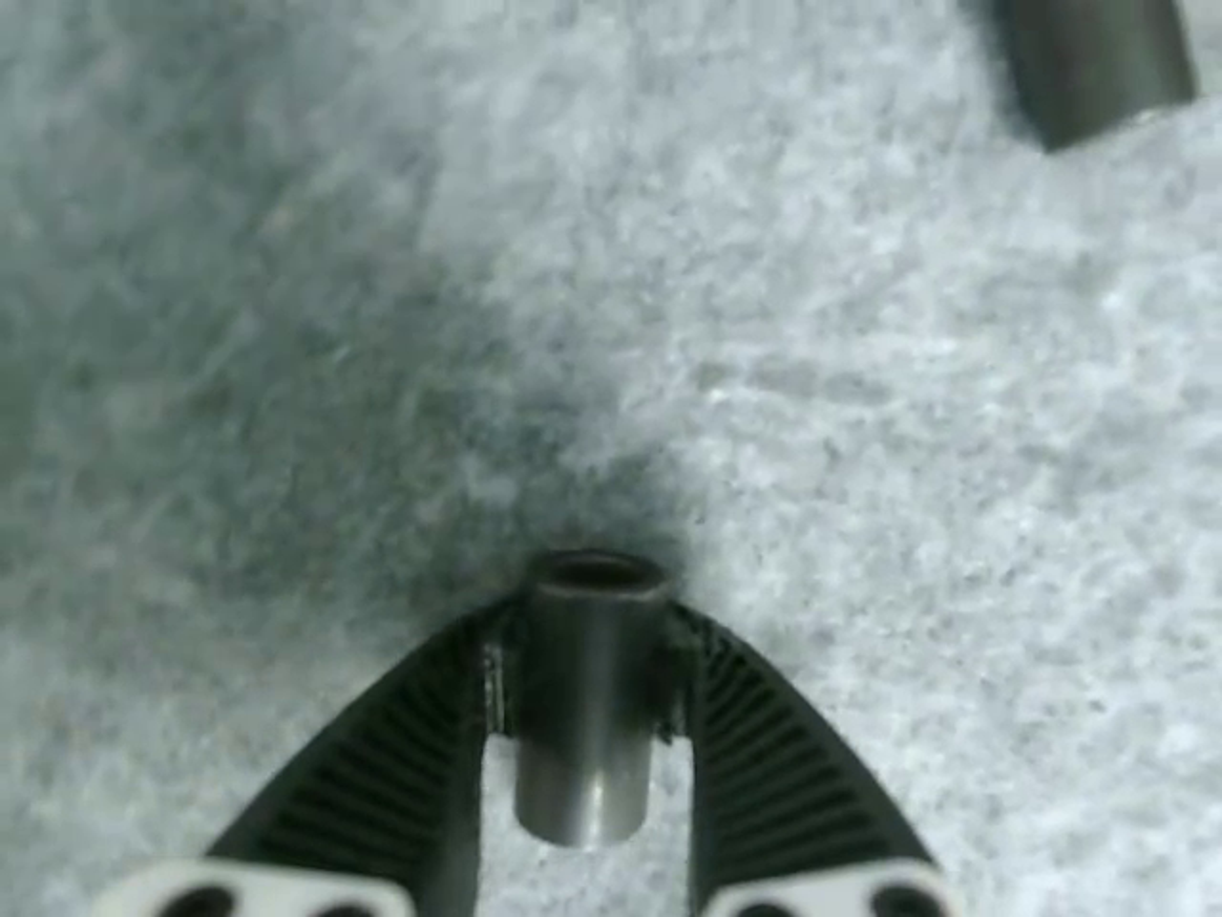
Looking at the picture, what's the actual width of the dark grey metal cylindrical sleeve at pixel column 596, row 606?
approximately 1.7 centimetres

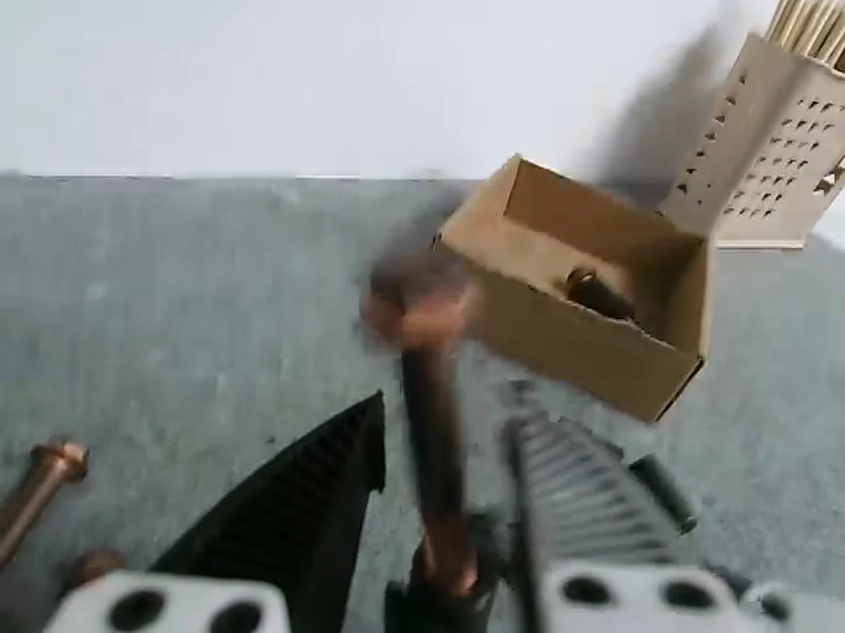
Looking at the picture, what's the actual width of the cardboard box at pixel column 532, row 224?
approximately 15.1 centimetres

